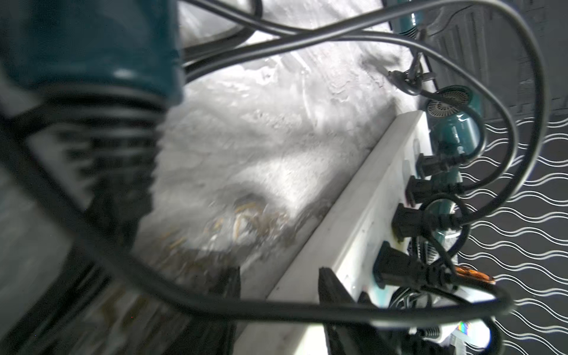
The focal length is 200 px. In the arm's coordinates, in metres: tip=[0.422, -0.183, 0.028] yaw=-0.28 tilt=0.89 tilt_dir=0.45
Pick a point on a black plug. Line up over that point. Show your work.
Black plug: pixel (430, 164)
Spot straight below the gripper: (259, 269)
Error right in the picture: about 0.195 m
Error up in the picture: about 0.061 m
Picture right, in the arm's axes = (cos(yaw), sin(yaw)) = (cos(-0.28), sin(-0.28)) = (0.961, -0.276)
Picture up, in the arm's axes = (-sin(yaw), cos(yaw)) = (0.276, 0.961)
Move = error right * picture right + error up * picture up = 0.195 * (0.961, -0.276) + 0.061 * (0.276, 0.961) = (0.204, 0.005) m
Goal = tip + move = (0.422, -0.183) + (0.204, 0.005) = (0.626, -0.178) m
Distance to move = sqrt(0.204^2 + 0.005^2) = 0.204 m
Lined up before the move (within 0.02 m)? 0.204 >= 0.02, so no
